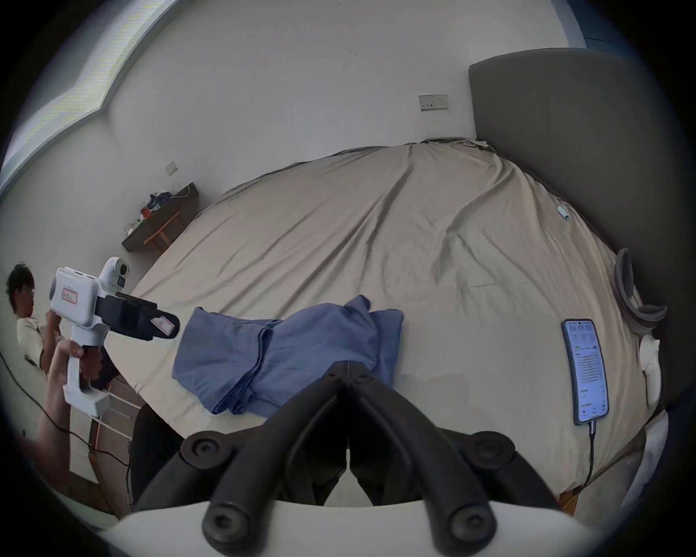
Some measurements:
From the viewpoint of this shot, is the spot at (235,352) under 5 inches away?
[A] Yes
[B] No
B
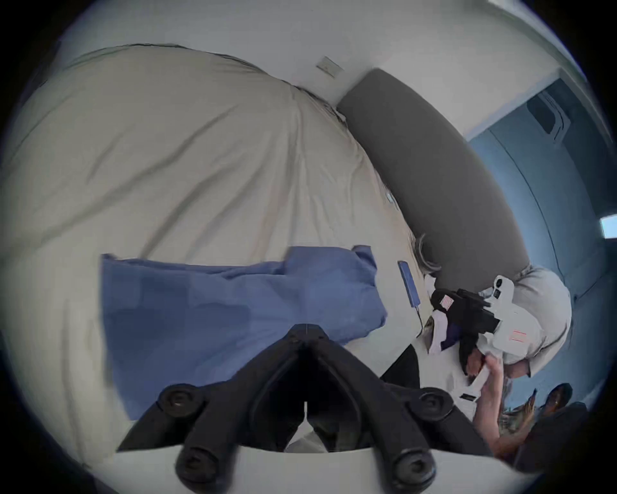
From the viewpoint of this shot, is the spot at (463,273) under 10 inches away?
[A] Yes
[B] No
B
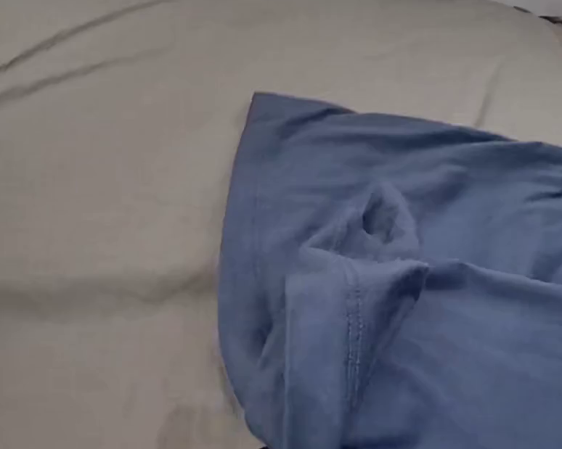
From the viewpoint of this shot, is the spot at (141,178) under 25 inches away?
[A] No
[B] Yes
B
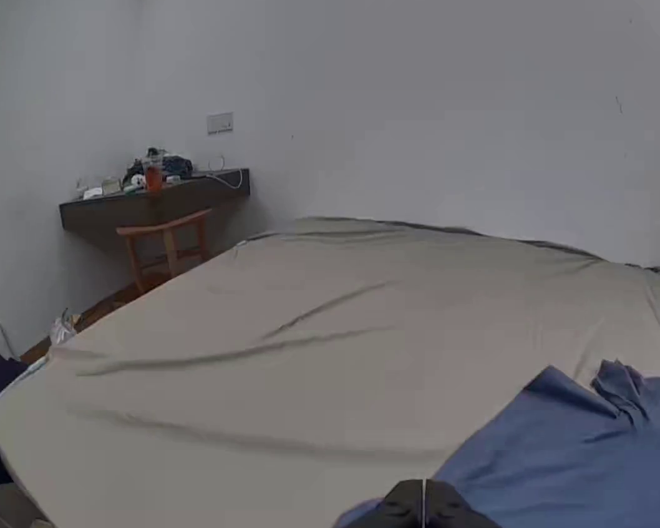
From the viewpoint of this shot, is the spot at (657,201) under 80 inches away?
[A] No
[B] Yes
B
